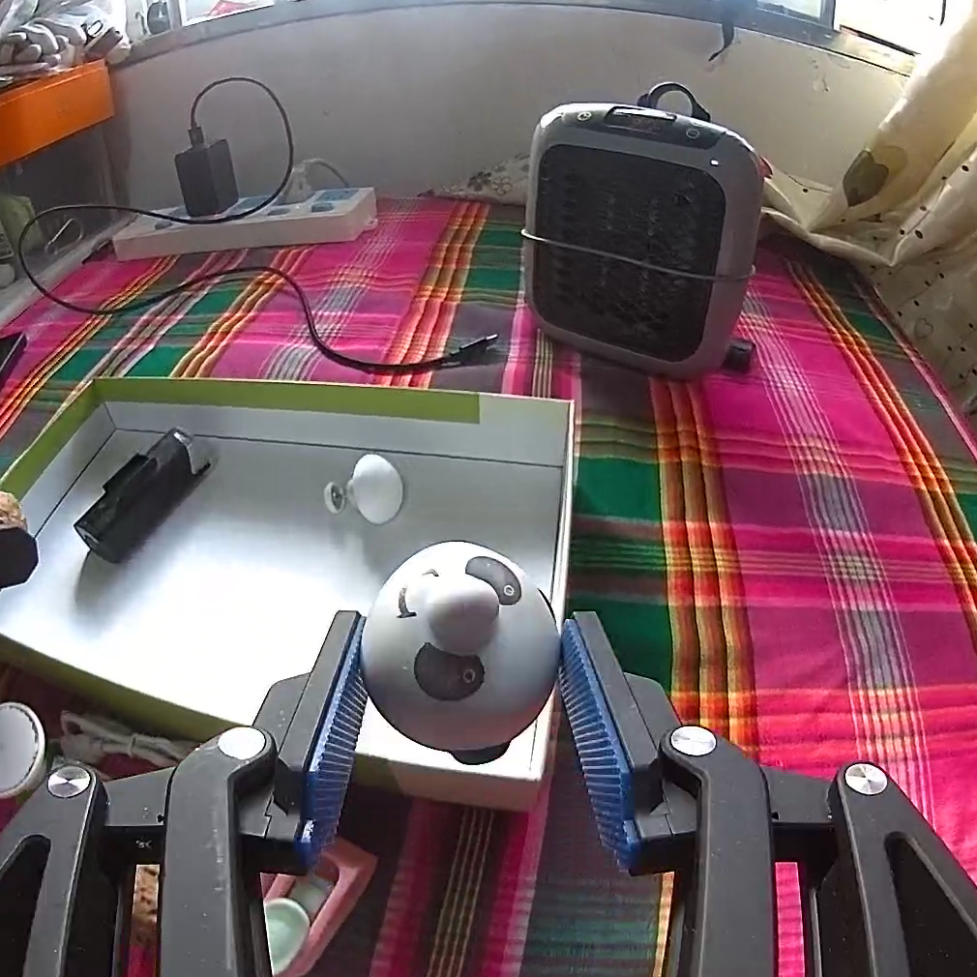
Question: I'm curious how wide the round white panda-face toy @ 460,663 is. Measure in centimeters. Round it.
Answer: about 4 cm

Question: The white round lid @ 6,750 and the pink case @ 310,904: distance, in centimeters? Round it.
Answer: about 11 cm

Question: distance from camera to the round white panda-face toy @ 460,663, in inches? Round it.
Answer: about 4 in

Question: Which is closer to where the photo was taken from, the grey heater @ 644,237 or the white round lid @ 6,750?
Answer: the white round lid

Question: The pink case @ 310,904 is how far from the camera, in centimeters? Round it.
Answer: about 12 cm

